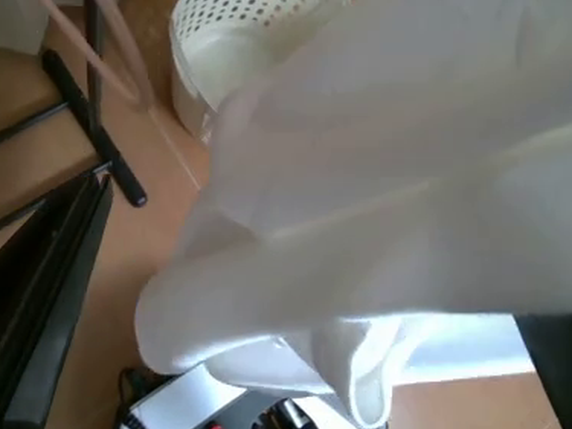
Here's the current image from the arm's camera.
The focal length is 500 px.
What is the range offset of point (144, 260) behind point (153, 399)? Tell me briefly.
Depth difference is 283 mm.

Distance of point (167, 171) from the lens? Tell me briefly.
Its depth is about 1190 mm.

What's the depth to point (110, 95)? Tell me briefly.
Point (110, 95) sits about 1154 mm away.

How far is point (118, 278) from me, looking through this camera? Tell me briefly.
Its depth is about 1123 mm.

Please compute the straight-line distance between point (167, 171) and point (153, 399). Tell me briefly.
I'd say 542 mm.

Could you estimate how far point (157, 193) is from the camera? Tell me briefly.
I'd say 1177 mm.

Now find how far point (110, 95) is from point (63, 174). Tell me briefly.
They're about 220 mm apart.

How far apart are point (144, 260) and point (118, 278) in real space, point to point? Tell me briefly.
Estimated: 72 mm.

